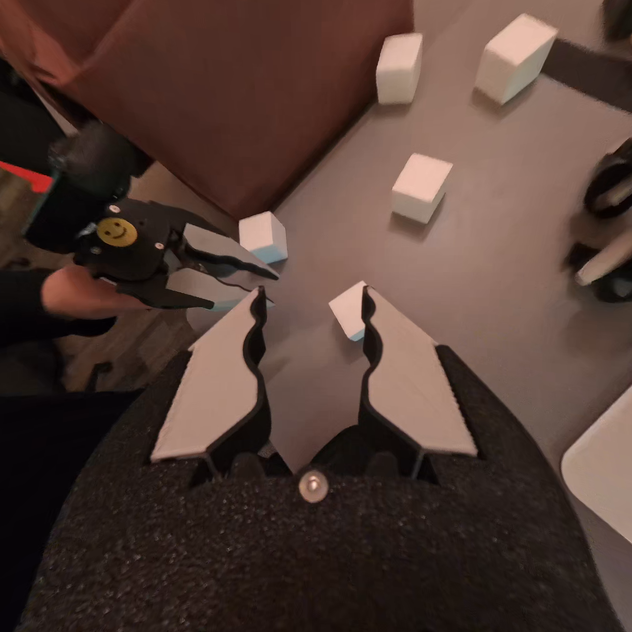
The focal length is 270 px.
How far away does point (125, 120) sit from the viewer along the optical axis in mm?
261

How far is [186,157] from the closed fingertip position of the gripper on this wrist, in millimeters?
279

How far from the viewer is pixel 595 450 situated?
24.8 centimetres

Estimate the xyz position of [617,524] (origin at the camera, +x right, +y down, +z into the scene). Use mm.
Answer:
(266, 184, 235)

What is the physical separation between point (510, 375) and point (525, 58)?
345 mm

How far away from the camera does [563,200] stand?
296 mm

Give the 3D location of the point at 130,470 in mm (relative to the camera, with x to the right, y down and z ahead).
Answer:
(-40, 34, 58)

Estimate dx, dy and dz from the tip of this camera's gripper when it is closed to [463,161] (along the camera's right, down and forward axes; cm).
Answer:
(18.9, -18.4, 18.6)

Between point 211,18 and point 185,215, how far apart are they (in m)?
0.179

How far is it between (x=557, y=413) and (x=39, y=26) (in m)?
0.743

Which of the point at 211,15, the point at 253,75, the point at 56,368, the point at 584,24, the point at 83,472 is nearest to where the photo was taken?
the point at 83,472

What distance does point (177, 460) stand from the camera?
60 mm

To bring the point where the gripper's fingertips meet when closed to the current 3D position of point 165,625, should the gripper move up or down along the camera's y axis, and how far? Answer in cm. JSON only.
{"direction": "down", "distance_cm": 5.7}

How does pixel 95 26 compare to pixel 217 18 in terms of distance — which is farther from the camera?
pixel 217 18

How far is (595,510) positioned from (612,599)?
7.0 centimetres

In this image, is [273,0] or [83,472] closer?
[83,472]

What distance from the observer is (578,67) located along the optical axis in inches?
12.44

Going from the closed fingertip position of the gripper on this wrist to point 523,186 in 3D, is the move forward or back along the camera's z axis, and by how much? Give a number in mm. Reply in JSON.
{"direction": "forward", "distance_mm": 159}

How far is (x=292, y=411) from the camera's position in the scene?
347 millimetres

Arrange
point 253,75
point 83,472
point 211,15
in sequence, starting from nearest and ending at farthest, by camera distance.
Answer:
point 83,472
point 211,15
point 253,75

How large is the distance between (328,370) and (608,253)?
0.994 feet

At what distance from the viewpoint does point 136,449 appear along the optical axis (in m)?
0.062

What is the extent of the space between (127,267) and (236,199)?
0.764 feet

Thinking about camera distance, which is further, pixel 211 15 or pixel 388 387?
pixel 211 15

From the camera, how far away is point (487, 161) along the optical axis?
329mm

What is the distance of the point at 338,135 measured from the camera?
42.8 centimetres

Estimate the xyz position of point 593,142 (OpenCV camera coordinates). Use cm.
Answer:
(31.1, -19.4, 29.7)
